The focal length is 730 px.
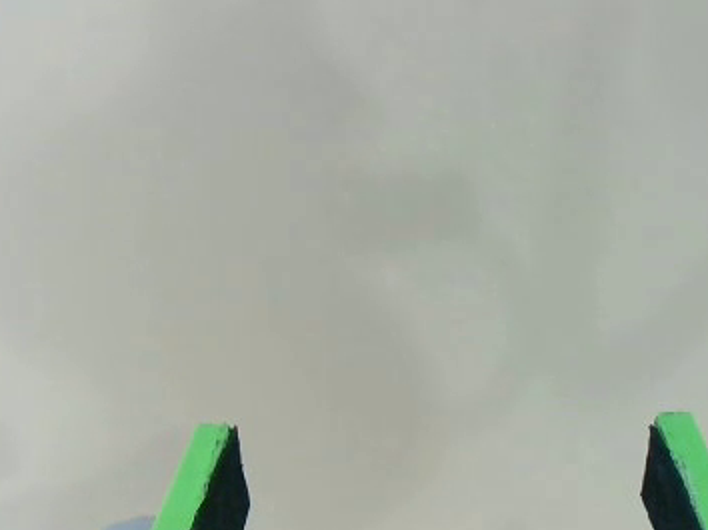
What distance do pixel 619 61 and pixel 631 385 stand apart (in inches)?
5.47

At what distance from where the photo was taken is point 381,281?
0.969ft

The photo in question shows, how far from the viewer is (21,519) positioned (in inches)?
12.28

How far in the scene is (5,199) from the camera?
30.4cm

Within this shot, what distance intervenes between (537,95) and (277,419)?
173 millimetres

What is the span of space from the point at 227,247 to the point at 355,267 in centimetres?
5.4

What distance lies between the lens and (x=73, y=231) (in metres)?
0.303

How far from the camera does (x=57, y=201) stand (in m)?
0.303

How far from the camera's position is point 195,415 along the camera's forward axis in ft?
0.994

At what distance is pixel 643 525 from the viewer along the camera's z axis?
0.963ft

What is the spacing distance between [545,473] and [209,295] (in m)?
0.161

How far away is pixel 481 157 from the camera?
290 millimetres

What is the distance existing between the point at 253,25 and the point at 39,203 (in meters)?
0.122

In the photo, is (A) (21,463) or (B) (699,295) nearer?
(B) (699,295)

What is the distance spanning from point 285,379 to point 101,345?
83 mm

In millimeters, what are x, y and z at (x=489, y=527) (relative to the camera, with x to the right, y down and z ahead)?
(56, 114, 298)

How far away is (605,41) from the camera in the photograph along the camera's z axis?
284 millimetres

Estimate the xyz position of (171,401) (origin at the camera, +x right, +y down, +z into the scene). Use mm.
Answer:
(-79, 58, 304)

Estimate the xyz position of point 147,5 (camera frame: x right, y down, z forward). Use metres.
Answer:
(-0.093, -0.112, 0.296)

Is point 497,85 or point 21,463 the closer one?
point 497,85
